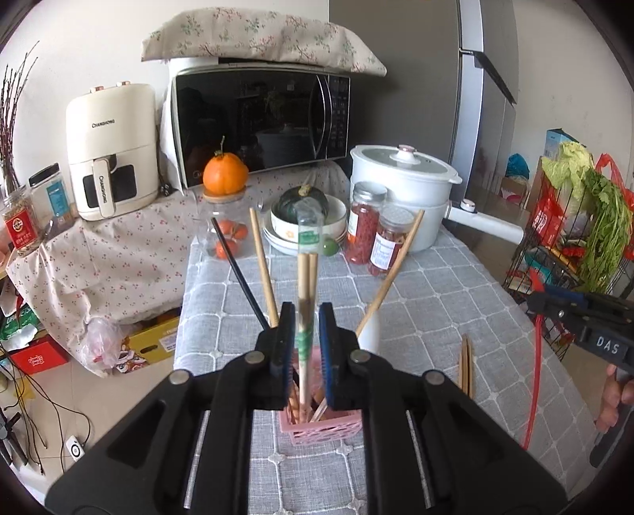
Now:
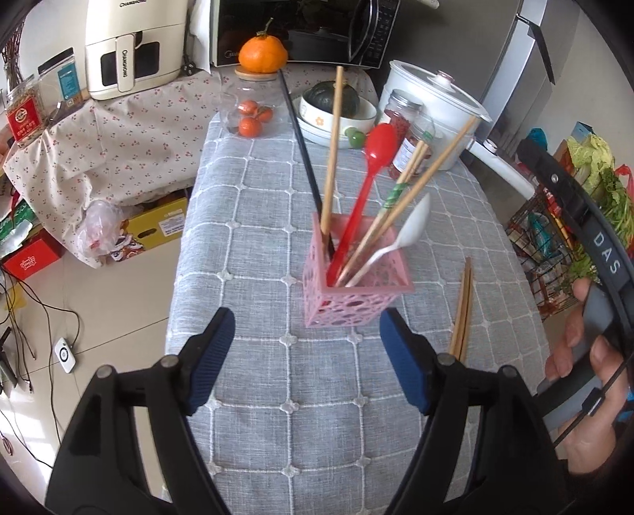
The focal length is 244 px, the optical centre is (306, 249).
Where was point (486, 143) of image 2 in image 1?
[463, 204]
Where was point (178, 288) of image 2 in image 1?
hidden
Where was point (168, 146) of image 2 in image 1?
[157, 267]
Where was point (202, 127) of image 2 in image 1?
[186, 248]
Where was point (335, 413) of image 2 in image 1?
out of view
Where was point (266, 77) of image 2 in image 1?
[231, 198]
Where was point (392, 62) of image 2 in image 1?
[353, 151]
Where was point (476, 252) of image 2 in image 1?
[472, 325]
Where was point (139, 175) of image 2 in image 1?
[134, 295]
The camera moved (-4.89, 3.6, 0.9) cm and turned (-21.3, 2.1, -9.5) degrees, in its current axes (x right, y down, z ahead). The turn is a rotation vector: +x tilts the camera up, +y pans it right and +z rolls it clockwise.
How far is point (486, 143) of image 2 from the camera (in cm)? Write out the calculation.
Match in image 1: (463, 204)
Lens distortion: too large to triangulate
Depth by eye ≈ 38.3 cm
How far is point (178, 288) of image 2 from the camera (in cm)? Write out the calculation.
Match in image 1: hidden, so can't triangulate
Depth by eye ≈ 25.6 cm
